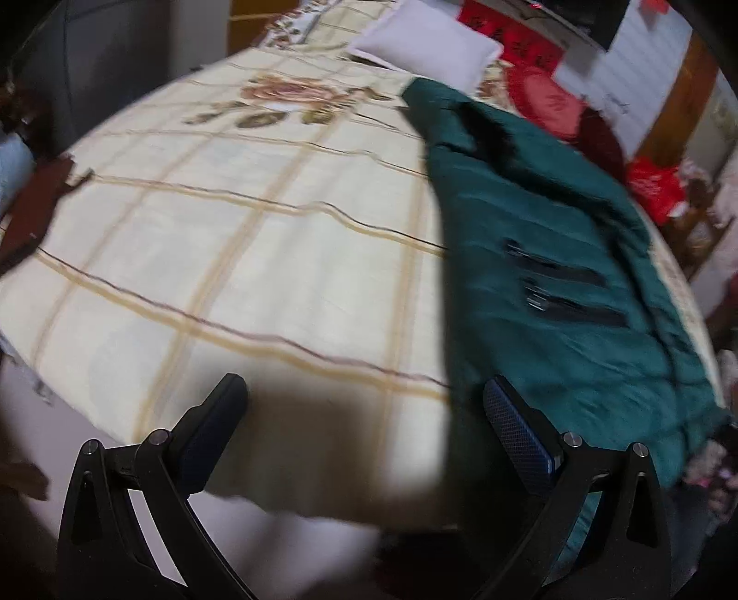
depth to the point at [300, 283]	15.2cm
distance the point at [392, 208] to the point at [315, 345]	12.4cm
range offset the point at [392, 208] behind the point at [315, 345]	7.1cm
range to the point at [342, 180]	21.4cm
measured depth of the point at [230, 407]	9.2cm
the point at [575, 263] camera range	18.9cm
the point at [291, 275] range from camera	15.4cm
